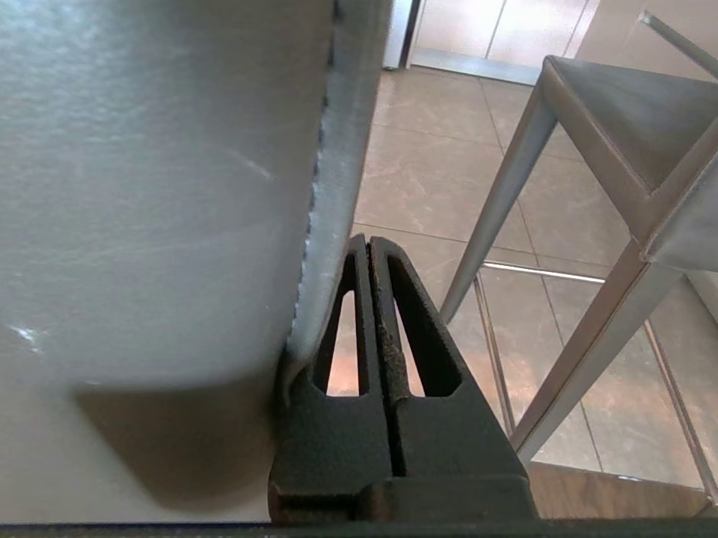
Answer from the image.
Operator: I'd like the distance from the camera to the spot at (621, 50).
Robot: 72.8in
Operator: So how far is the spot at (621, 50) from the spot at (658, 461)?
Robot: 61.1in
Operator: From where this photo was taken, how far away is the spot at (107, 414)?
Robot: 3.1in
